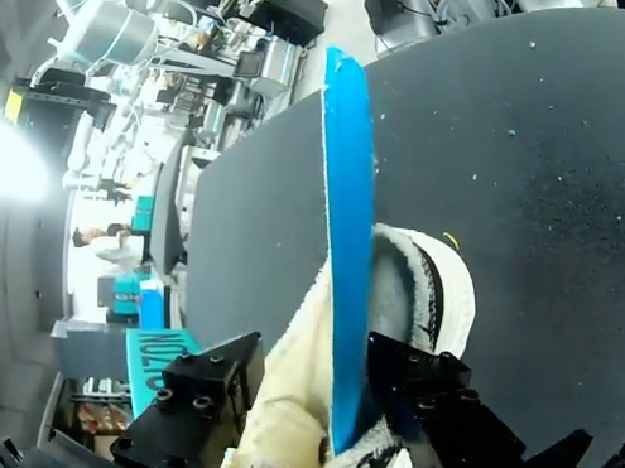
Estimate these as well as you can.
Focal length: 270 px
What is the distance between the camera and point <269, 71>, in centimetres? 157.4cm
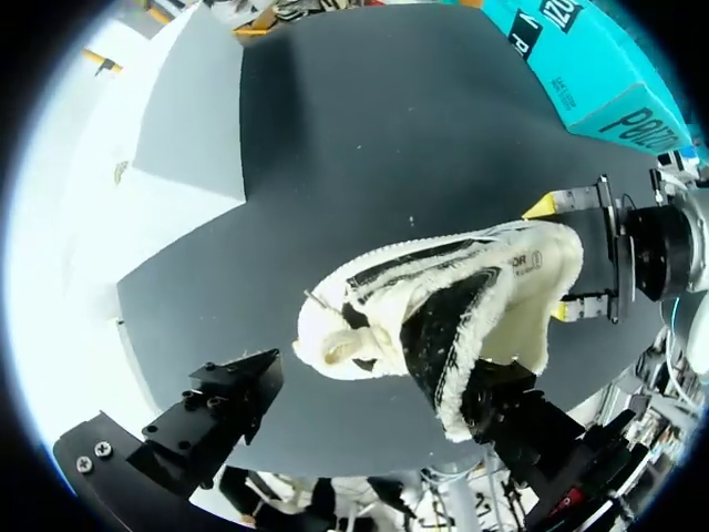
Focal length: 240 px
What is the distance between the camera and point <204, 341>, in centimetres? 23.2cm
